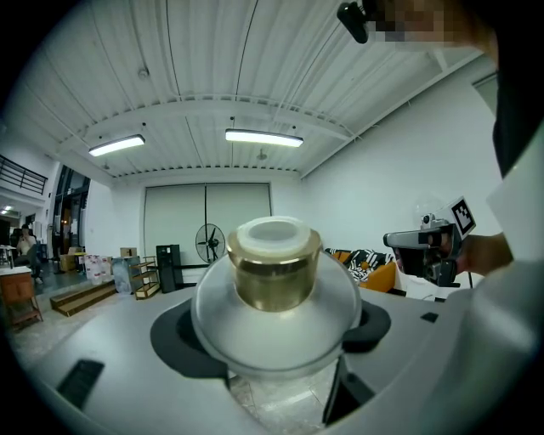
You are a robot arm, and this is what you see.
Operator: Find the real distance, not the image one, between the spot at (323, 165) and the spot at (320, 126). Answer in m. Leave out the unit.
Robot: 1.45
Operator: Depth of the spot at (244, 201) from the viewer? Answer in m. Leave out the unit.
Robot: 3.56
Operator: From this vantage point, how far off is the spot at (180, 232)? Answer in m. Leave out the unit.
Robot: 2.92
